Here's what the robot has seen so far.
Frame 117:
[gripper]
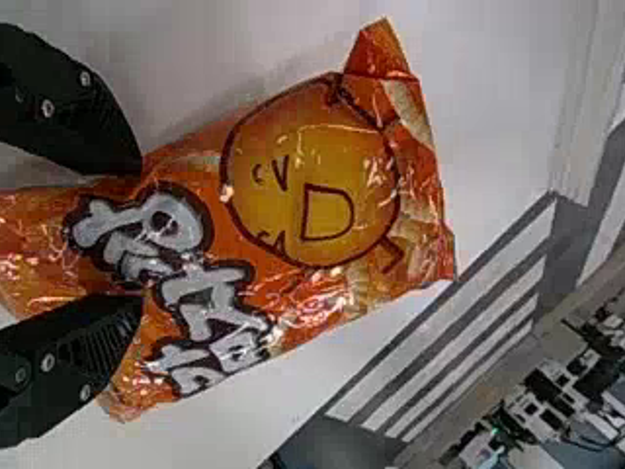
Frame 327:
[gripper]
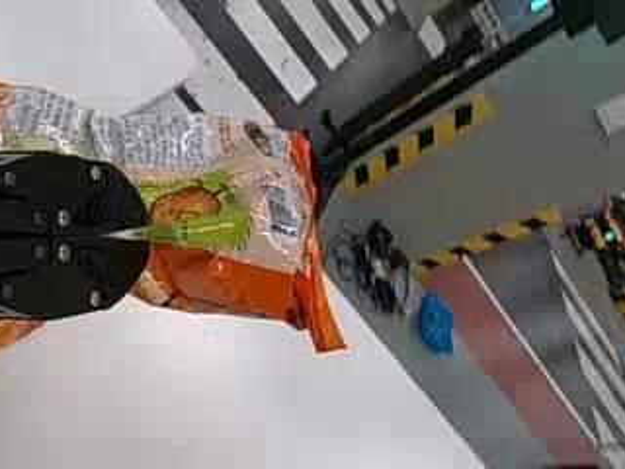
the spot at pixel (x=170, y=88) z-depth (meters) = 0.43
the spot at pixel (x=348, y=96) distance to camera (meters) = 2.96
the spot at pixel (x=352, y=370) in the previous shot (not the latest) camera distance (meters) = 0.55
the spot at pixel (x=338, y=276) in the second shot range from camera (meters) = 1.92
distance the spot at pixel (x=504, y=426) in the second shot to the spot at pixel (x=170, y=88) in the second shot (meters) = 2.89
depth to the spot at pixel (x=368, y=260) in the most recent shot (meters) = 2.12
